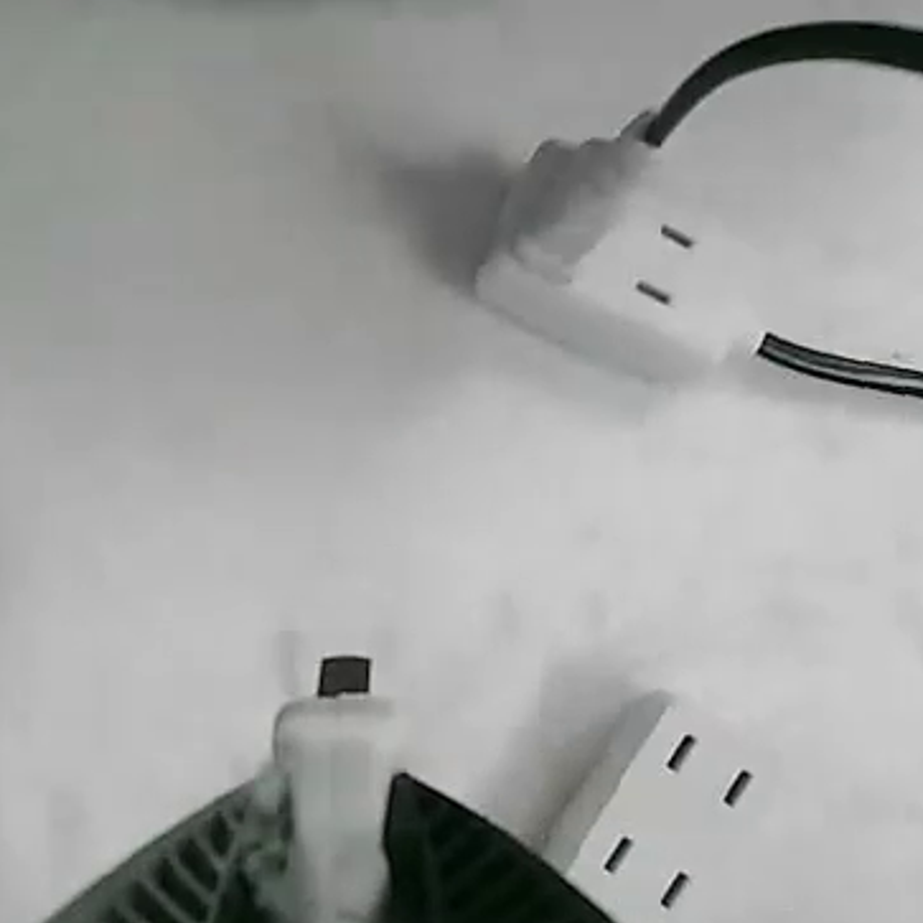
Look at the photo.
the plug near column 606, row 260, width
Roughly is fine. Approximately 3 cm
